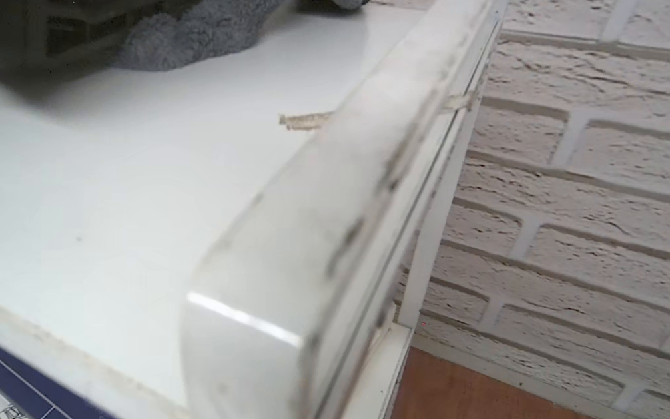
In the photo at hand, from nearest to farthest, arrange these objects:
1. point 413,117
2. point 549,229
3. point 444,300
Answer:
point 413,117
point 549,229
point 444,300

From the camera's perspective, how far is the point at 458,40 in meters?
0.097

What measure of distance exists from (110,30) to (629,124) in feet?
1.257

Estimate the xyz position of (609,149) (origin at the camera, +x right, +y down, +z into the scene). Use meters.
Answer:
(0.209, -0.040, 0.402)

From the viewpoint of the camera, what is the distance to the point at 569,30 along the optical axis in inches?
14.77

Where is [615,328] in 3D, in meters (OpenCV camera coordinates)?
(0.260, 0.108, 0.469)

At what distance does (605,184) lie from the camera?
415 millimetres

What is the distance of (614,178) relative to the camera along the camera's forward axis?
1.348ft

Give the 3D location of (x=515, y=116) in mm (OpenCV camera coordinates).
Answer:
(144, -68, 412)

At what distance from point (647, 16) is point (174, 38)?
338mm

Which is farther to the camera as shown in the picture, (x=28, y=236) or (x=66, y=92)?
(x=66, y=92)

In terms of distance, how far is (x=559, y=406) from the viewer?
0.474m

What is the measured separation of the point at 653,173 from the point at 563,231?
0.074 metres

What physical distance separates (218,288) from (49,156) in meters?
0.076

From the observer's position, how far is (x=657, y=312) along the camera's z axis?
449 millimetres

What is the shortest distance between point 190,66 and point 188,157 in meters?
0.062

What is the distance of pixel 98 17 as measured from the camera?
122 mm

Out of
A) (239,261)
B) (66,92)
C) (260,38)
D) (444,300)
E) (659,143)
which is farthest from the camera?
(444,300)

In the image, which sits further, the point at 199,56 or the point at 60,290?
the point at 199,56

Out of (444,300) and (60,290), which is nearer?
(60,290)

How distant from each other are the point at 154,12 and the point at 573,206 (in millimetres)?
388

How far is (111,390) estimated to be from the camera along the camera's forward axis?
2.19 inches

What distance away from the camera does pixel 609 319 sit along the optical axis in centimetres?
46.6
